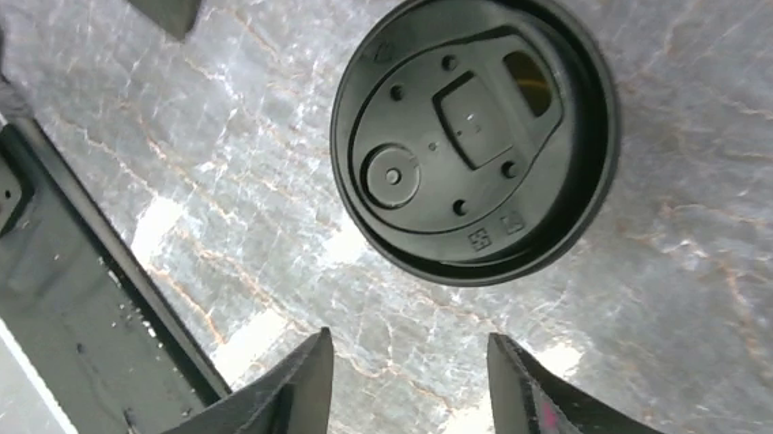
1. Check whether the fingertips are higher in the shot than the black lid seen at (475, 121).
no
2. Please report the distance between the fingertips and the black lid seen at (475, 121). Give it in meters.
0.065 m
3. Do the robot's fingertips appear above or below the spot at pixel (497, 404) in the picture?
above
